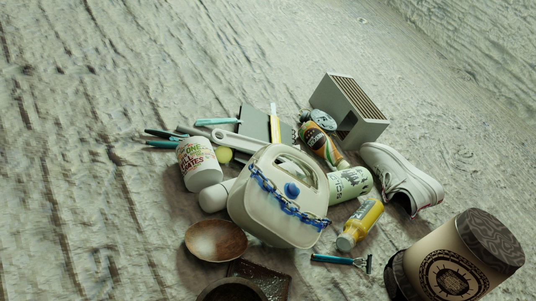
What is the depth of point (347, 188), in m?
0.873
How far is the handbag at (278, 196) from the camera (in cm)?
74.9
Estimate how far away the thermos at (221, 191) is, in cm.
79.6
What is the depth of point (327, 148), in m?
1.007
